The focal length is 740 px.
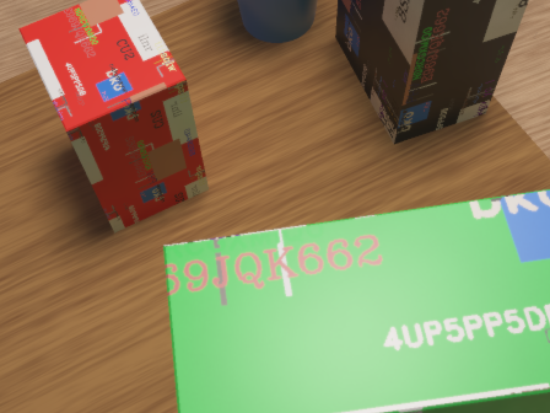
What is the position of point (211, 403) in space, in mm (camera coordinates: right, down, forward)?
(-18, 56, 208)

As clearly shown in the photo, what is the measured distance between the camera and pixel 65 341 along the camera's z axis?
0.44 metres

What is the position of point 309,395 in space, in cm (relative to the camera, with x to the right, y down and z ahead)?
(1.0, 5.3, 20.9)

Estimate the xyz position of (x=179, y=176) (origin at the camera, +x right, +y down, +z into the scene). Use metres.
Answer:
(-0.059, -0.019, 0.455)

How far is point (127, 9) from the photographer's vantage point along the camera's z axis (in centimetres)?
40.9

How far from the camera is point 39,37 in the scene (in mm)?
401

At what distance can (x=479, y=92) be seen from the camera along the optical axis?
1.578 ft

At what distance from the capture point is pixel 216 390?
0.21m

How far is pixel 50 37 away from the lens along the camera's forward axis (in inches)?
15.78

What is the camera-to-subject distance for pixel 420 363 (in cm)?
21.2

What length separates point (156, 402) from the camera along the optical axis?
0.42m

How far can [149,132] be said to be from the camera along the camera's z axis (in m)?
0.41
